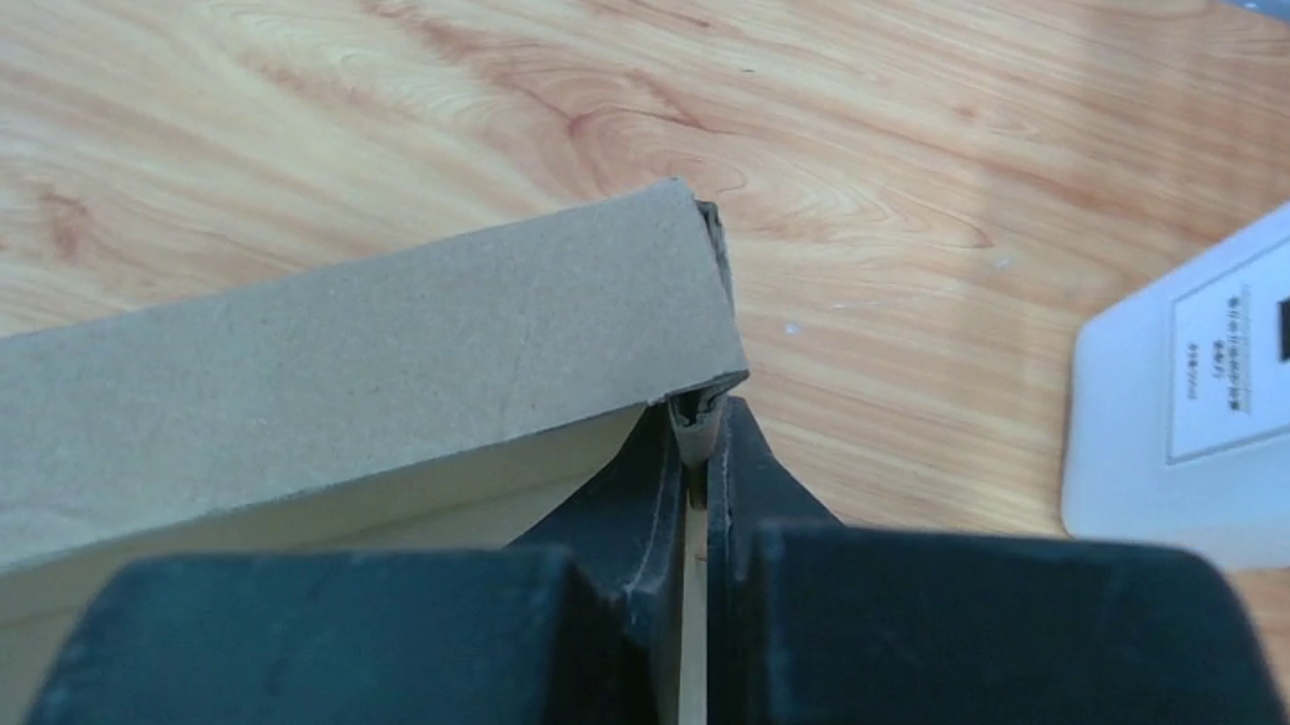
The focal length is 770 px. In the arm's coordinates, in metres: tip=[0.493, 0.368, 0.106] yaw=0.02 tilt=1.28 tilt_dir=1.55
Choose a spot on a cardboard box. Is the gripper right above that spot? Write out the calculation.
Cardboard box: pixel (380, 402)
Spot straight below the gripper: (663, 419)
Offset right in the picture: about -0.039 m
Offset up in the picture: about -0.012 m (measured in the arm's xy plane; from this camera angle, the point appears above the landing spot)
Picture right, in the arm's axes = (cos(yaw), sin(yaw)) = (cos(0.02), sin(0.02)) = (1.000, 0.020)
Picture up, in the arm's axes = (-sin(yaw), cos(yaw)) = (-0.020, 1.000)
Move = offset right * picture right + offset up * picture up = -0.039 * (1.000, 0.020) + (-0.012) * (-0.020, 1.000) = (-0.039, -0.013) m
Target = tip + move = (0.493, 0.368) + (-0.039, -0.013) = (0.454, 0.355) m
Distance to move = sqrt((-0.039)^2 + (-0.013)^2) = 0.041 m
Lined up (within 0.02 m)? 0.041 >= 0.02, so no
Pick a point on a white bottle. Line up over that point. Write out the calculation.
White bottle: pixel (1265, 439)
Spot straight below the gripper: (663, 419)
Offset right in the picture: about 0.129 m
Offset up in the picture: about -0.001 m
Picture right, in the arm's axes = (cos(yaw), sin(yaw)) = (cos(0.02), sin(0.02)) = (1.000, 0.020)
Picture up, in the arm's axes = (-sin(yaw), cos(yaw)) = (-0.020, 1.000)
Move = offset right * picture right + offset up * picture up = 0.129 * (1.000, 0.020) + (-0.001) * (-0.020, 1.000) = (0.129, 0.002) m
Target = tip + move = (0.493, 0.368) + (0.129, 0.002) = (0.622, 0.370) m
Distance to move = sqrt(0.129^2 + 0.002^2) = 0.129 m
Lined up to begin with (within 0.02 m)? 0.129 >= 0.02, so no
